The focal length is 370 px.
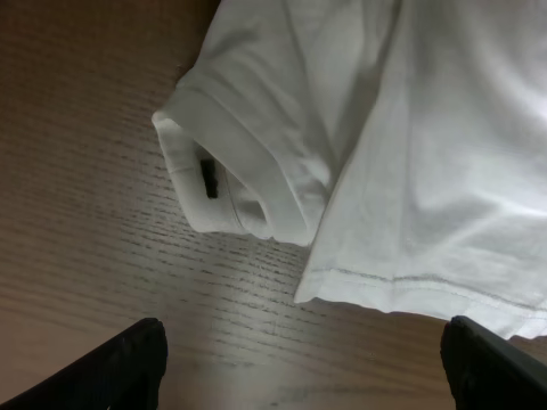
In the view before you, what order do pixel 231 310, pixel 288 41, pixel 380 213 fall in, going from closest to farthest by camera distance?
pixel 288 41 → pixel 380 213 → pixel 231 310

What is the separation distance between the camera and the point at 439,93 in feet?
0.492

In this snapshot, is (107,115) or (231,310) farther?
(231,310)

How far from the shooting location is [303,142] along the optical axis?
159 mm

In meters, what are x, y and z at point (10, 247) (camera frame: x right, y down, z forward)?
(-0.122, 0.020, 0.183)

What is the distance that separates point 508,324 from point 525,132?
0.111m

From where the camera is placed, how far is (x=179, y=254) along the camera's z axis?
0.186m

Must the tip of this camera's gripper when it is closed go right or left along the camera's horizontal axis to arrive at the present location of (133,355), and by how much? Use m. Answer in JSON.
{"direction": "left", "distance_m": 0.037}

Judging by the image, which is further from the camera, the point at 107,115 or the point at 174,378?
the point at 174,378

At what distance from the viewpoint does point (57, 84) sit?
0.504ft

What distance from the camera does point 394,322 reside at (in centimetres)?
20.5

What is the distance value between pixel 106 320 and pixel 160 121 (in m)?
0.114

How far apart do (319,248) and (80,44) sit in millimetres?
128

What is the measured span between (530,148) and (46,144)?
21.1cm

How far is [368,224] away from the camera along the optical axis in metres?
0.170

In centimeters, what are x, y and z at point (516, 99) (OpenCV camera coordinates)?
(10.4, -4.5, 14.8)

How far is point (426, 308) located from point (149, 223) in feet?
0.493

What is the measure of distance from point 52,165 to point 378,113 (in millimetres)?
141

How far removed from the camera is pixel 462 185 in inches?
6.47

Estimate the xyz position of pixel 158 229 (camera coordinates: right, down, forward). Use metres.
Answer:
(-0.053, 0.012, 0.180)

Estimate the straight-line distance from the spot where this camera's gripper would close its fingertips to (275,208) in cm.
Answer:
7.6

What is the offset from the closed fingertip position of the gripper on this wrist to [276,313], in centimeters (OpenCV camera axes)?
(-0.6, 2.5, 10.6)

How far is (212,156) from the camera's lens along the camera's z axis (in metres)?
0.162

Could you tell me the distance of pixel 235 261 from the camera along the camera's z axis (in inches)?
7.39

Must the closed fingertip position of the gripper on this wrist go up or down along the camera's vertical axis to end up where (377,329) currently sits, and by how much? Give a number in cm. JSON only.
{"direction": "down", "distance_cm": 3.8}

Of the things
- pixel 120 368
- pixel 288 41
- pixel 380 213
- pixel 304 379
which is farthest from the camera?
pixel 304 379

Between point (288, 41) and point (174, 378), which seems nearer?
point (288, 41)
